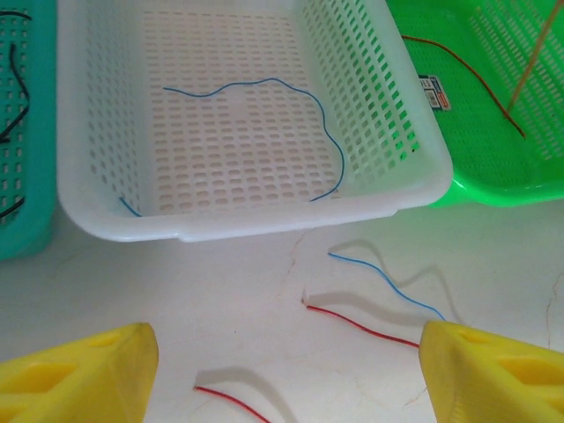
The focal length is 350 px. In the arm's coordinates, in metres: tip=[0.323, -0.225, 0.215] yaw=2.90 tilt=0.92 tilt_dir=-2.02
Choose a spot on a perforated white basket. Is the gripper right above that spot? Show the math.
Perforated white basket: pixel (232, 163)
Where the gripper would land: (223, 363)
Error right in the picture ≈ -0.004 m
Error up in the picture ≈ 0.176 m
Picture right, in the arm's axes = (cos(yaw), sin(yaw)) = (cos(2.90), sin(2.90)) = (-0.971, 0.239)
Picture up, in the arm's axes = (-sin(yaw), cos(yaw)) = (-0.239, -0.971)
Move = error right * picture right + error up * picture up = -0.004 * (-0.971, 0.239) + 0.176 * (-0.239, -0.971) = (-0.038, -0.172) m
Goal = tip + move = (0.323, -0.225) + (-0.038, -0.172) = (0.285, -0.397) m
Distance to move = sqrt((-0.038)^2 + (-0.172)^2) = 0.176 m
Lined up (within 0.02 m)? 0.176 >= 0.02, so no
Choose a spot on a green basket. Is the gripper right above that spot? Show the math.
Green basket: pixel (502, 169)
Where the gripper would land: (223, 363)
Error right in the picture ≈ 0.315 m
Error up in the picture ≈ 0.210 m
Picture right, in the arm's axes = (cos(yaw), sin(yaw)) = (cos(2.90), sin(2.90)) = (-0.971, 0.239)
Picture up, in the arm's axes = (-sin(yaw), cos(yaw)) = (-0.239, -0.971)
Move = error right * picture right + error up * picture up = 0.315 * (-0.971, 0.239) + 0.210 * (-0.239, -0.971) = (-0.356, -0.129) m
Goal = tip + move = (0.323, -0.225) + (-0.356, -0.129) = (-0.033, -0.354) m
Distance to move = sqrt((-0.356)^2 + (-0.129)^2) = 0.379 m
Lined up (within 0.02 m)? 0.379 >= 0.02, so no
